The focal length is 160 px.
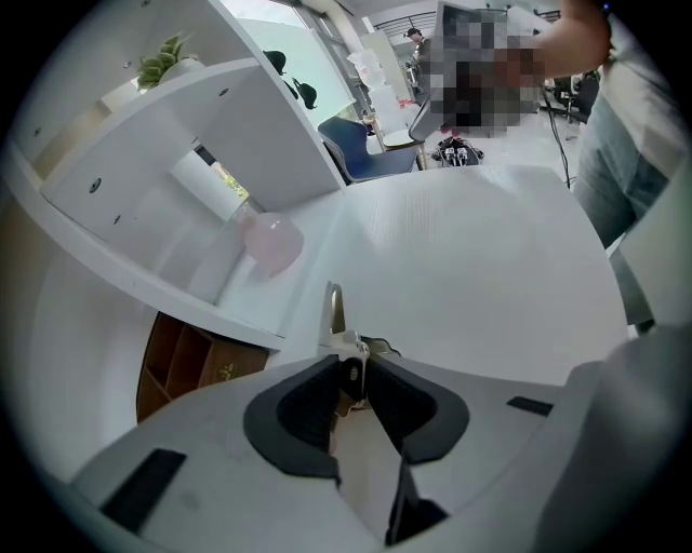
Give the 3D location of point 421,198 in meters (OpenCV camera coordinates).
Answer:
(0.094, -0.102, 0.192)

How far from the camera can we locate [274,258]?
0.667ft

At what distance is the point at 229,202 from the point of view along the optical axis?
14.31 inches

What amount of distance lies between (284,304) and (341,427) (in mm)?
145

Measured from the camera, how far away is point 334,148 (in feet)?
2.62

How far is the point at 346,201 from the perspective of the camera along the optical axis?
251 millimetres

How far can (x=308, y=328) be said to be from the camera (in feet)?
0.54

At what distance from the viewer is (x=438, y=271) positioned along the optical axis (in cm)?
13.9

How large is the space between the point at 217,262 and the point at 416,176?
0.40 m

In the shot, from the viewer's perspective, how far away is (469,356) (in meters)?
0.10

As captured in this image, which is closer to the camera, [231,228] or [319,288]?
[319,288]

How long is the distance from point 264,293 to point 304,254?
81mm

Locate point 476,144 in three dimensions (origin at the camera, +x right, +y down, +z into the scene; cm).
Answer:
(147.7, -153.4, 129.5)

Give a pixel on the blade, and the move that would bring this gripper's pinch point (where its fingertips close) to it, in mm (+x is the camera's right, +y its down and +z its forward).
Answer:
(334, 313), offset (-22, -16, 46)

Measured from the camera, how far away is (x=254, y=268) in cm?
26.3

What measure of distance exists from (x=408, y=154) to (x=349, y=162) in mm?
405

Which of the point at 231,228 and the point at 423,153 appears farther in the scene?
the point at 423,153

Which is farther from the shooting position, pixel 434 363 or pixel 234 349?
pixel 234 349
